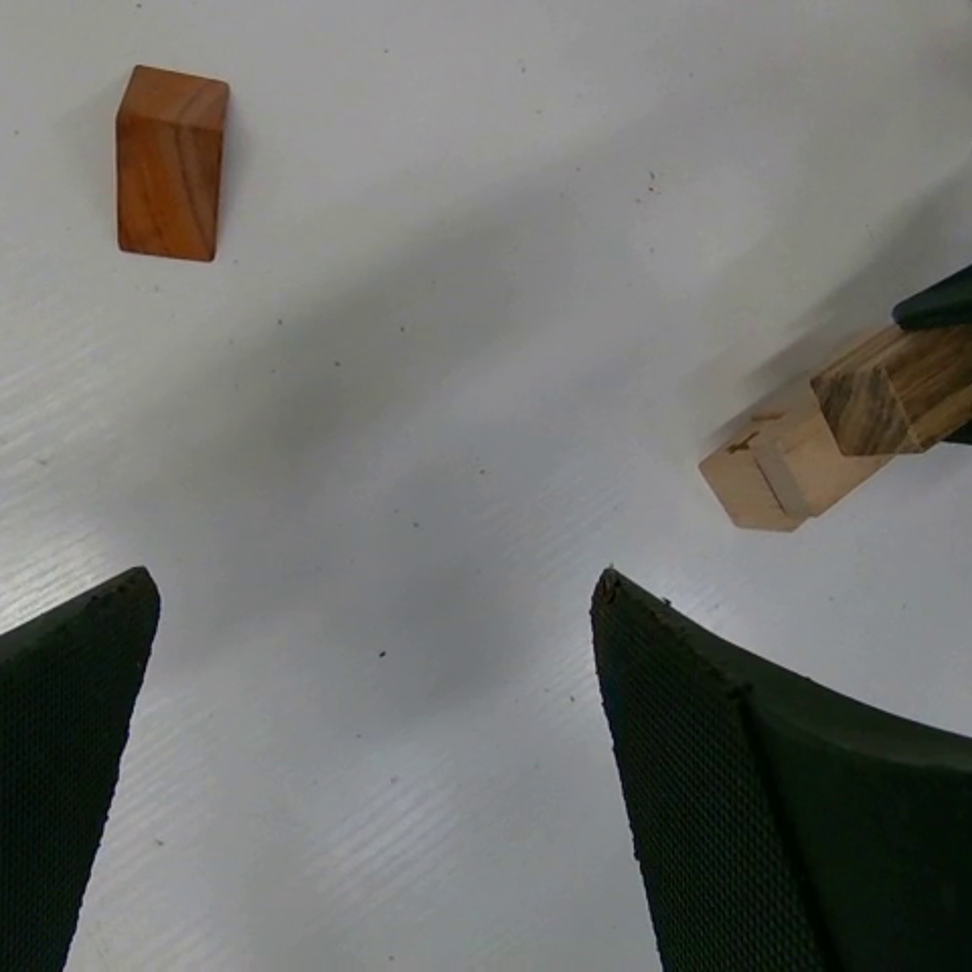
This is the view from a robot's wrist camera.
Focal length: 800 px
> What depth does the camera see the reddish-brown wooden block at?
around 23.1cm
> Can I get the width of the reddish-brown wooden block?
around 3.0cm
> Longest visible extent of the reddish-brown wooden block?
around 5.7cm
